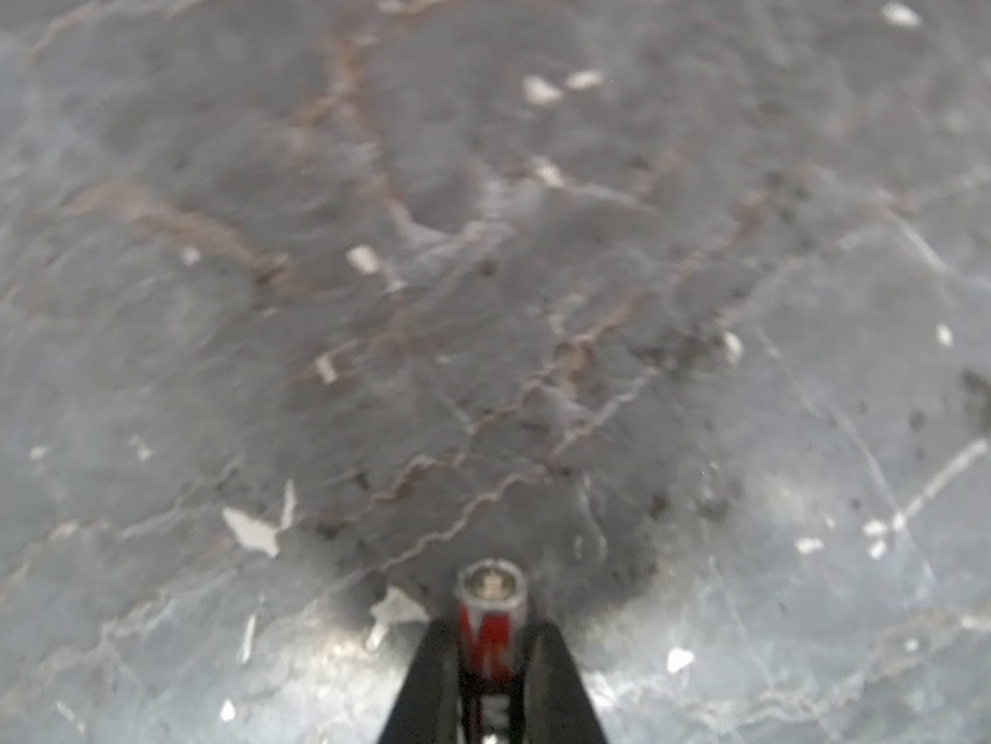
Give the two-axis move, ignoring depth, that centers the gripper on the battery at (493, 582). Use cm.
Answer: right: 0.0 centimetres / up: 1.0 centimetres
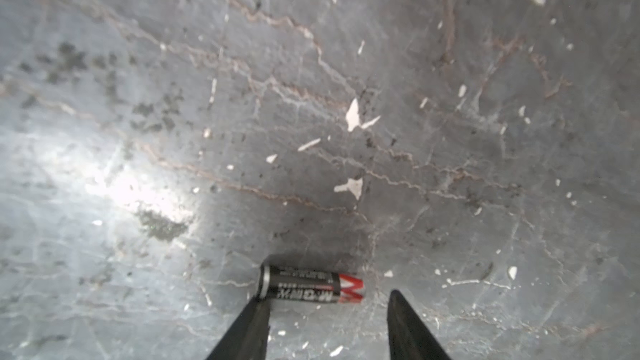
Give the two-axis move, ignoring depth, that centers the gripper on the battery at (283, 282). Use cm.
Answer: left: 1.6 centimetres / up: 1.0 centimetres
